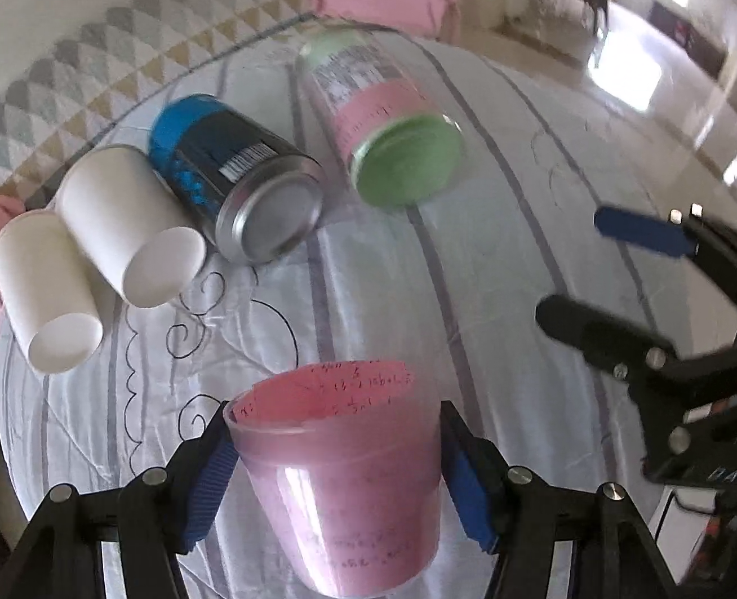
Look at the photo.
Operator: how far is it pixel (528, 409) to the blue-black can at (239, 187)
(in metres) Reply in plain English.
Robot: The distance of pixel (528, 409) from the blue-black can at (239, 187) is about 0.158 m.
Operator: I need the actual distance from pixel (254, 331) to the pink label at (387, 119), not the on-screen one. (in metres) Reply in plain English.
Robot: The actual distance between pixel (254, 331) and the pink label at (387, 119) is close to 0.117 m.
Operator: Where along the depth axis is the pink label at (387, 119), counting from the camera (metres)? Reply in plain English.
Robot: The range from the camera to the pink label at (387, 119) is 0.139 m.
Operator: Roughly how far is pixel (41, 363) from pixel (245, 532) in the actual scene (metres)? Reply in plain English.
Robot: The distance separating pixel (41, 363) and pixel (245, 532) is roughly 0.144 m.
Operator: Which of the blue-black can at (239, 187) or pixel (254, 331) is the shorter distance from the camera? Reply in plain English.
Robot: Out of the blue-black can at (239, 187) and pixel (254, 331), closest to the camera is the blue-black can at (239, 187).
